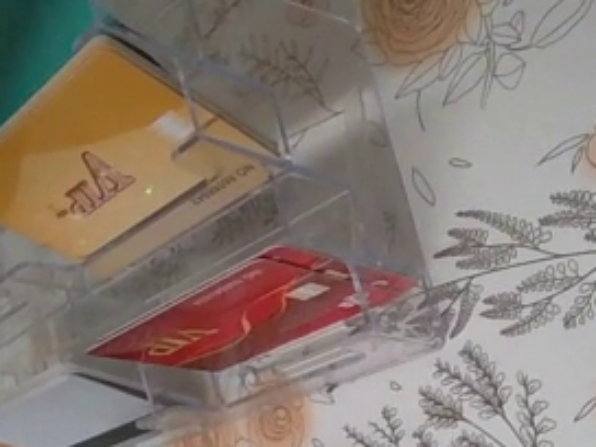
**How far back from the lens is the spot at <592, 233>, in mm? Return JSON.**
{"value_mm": 211}

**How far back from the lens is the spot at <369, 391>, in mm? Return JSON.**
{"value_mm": 258}

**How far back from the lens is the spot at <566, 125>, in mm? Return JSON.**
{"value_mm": 218}

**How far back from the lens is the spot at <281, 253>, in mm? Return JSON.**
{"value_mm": 214}

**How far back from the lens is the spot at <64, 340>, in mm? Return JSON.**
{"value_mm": 282}

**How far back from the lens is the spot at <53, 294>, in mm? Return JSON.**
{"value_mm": 271}

